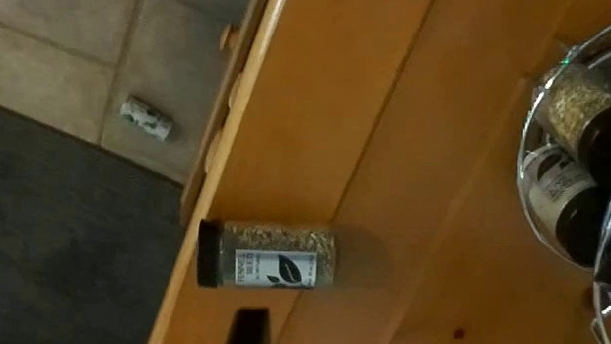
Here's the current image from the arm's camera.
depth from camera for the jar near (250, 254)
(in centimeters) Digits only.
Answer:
45.6
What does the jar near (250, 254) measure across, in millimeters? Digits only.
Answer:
41
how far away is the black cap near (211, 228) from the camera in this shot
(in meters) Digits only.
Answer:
0.465
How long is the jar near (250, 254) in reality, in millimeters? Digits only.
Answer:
88
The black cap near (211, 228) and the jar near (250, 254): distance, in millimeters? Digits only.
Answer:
32
